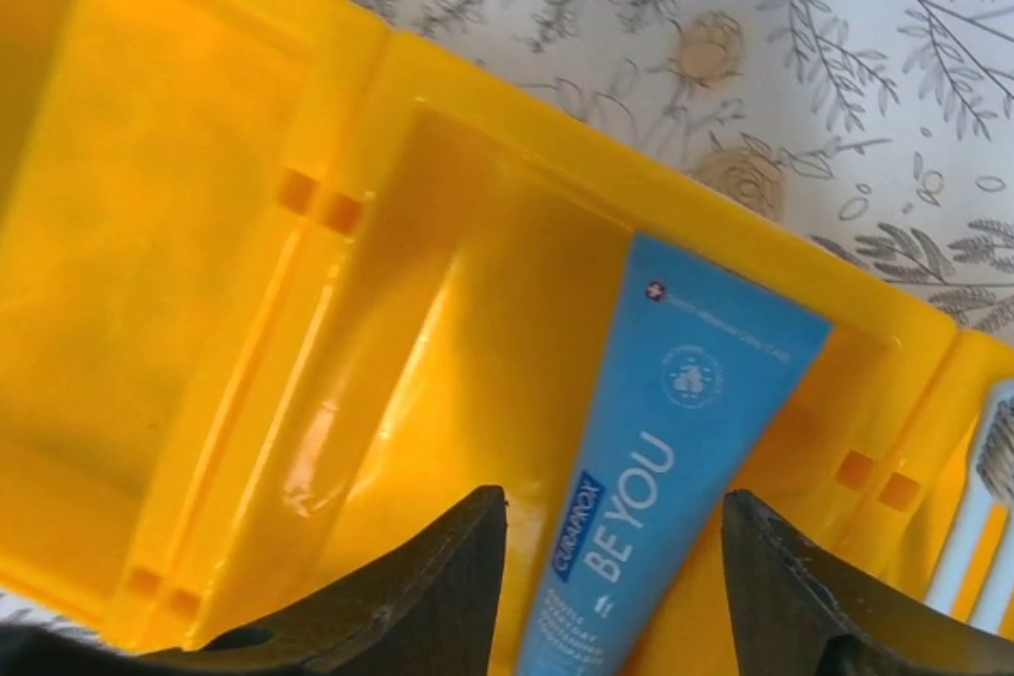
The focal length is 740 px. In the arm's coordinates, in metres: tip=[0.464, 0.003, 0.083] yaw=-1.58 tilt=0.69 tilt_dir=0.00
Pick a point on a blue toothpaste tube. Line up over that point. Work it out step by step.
Blue toothpaste tube: at (717, 343)
Going straight down, the gripper lands at: (613, 478)
Offset right in the image ~ 0.022 m
Offset up in the image ~ 0.032 m
Image right, in the arm's axes = (cos(yaw), sin(yaw)) = (cos(-1.58), sin(-1.58)) = (-0.009, -1.000)
Image up, in the arm's axes = (-sin(yaw), cos(yaw)) = (1.000, -0.009)
Move = offset right * image right + offset up * image up = 0.022 * (-0.009, -1.000) + 0.032 * (1.000, -0.009) = (0.032, -0.022) m
Goal = tip + move = (0.464, 0.003) + (0.032, -0.022) = (0.496, -0.019) m
Length of the move = sqrt(0.032**2 + (-0.022)**2) = 0.039 m
Already lined up (within 0.02 m)? 0.039 >= 0.02, so no
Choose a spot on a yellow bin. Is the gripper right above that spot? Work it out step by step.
Yellow bin: at (253, 235)
Going straight down, the gripper lands at: (613, 478)
Offset right in the image ~ -0.067 m
Offset up in the image ~ 0.054 m
Image right, in the arm's axes = (cos(yaw), sin(yaw)) = (cos(-1.58), sin(-1.58)) = (-0.009, -1.000)
Image up, in the arm's axes = (-sin(yaw), cos(yaw)) = (1.000, -0.009)
Move = offset right * image right + offset up * image up = -0.067 * (-0.009, -1.000) + 0.054 * (1.000, -0.009) = (0.055, 0.067) m
Goal = tip + move = (0.464, 0.003) + (0.055, 0.067) = (0.519, 0.070) m
Length of the move = sqrt(0.055**2 + 0.067**2) = 0.087 m
Lined up (within 0.02 m)? 0.087 >= 0.02, so no
